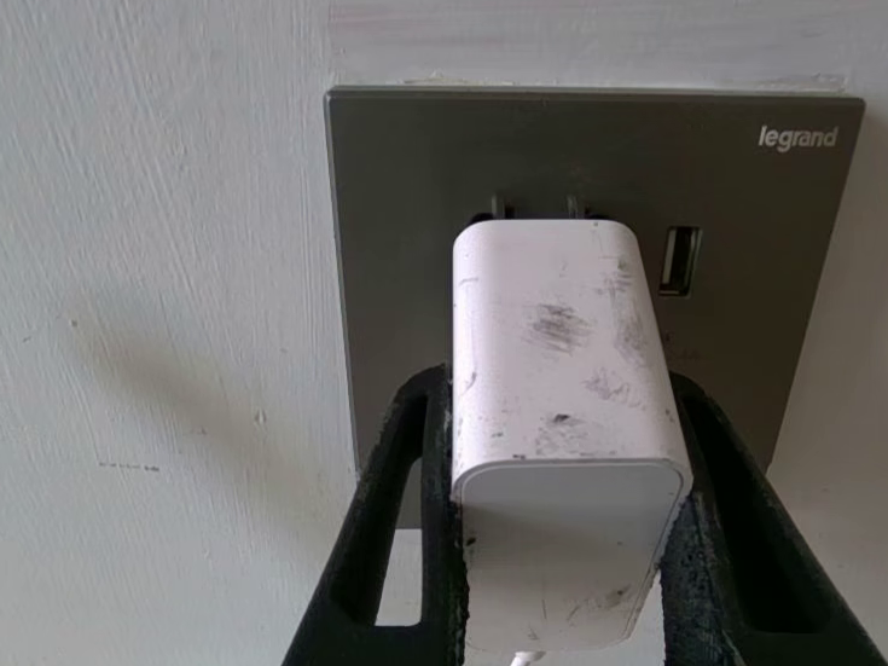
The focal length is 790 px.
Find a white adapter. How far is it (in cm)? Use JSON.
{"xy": [570, 467], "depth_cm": 9.6}
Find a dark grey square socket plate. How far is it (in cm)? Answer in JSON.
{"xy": [656, 158], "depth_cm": 13.0}
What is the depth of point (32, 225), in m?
0.14
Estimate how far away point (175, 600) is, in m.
0.19
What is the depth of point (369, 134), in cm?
12.6
